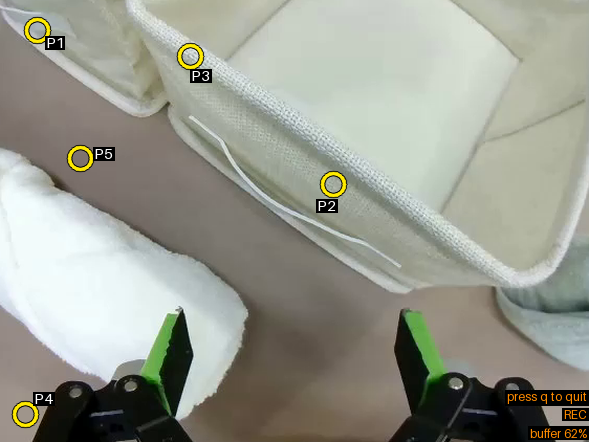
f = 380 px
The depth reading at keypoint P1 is 21.7 centimeters.
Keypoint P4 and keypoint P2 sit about 27.6 centimeters from each other.
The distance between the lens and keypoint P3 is 12.6 centimeters.
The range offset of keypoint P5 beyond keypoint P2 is 9.8 centimeters.
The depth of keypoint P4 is 20.8 centimeters.
